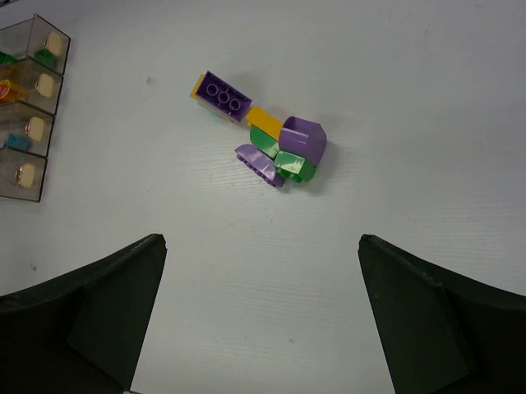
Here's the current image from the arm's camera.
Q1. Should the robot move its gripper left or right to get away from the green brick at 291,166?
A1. left

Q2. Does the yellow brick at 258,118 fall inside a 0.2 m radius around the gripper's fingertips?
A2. no

